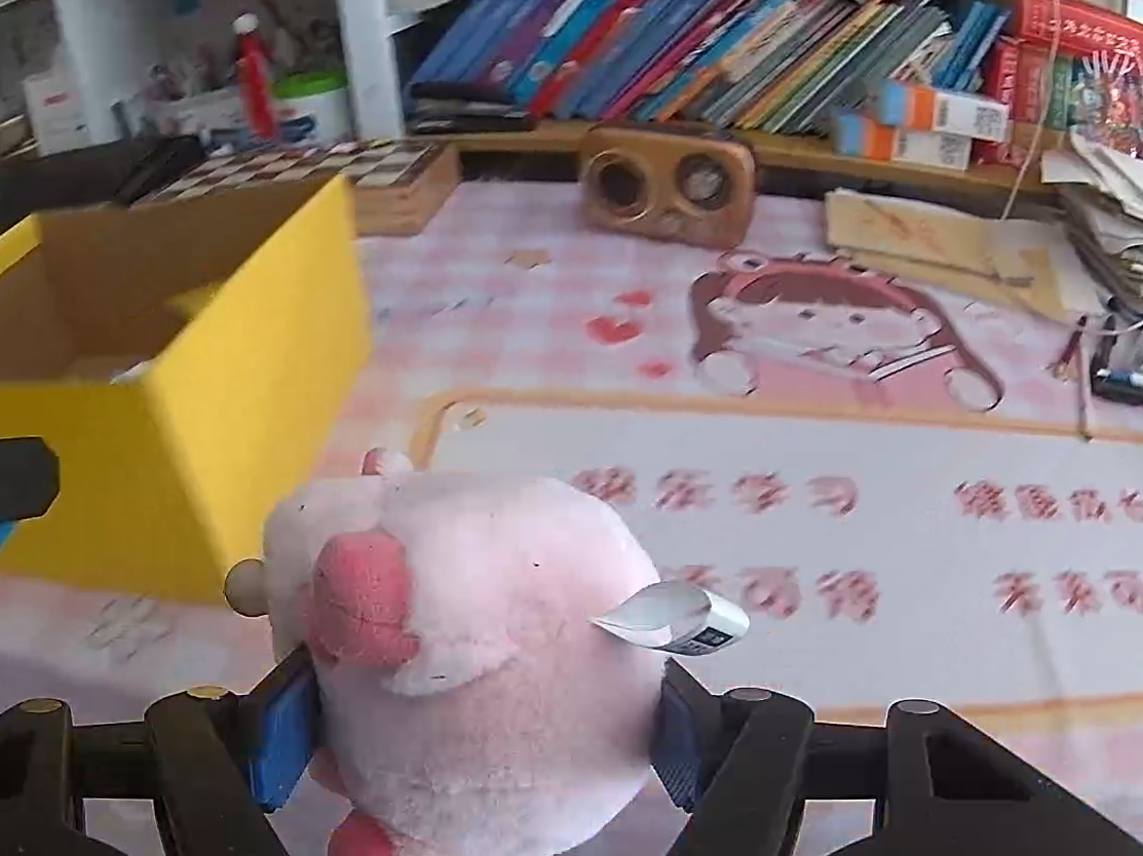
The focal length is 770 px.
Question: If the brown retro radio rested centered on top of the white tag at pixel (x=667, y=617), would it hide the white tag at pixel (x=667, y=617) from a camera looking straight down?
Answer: yes

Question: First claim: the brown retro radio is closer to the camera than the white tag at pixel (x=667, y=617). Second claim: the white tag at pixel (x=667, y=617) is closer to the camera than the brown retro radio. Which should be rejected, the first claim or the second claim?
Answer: the first claim

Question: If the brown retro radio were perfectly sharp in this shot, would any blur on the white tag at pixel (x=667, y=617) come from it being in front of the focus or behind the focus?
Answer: in front of the focus

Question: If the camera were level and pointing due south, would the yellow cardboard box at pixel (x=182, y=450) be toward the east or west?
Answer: east

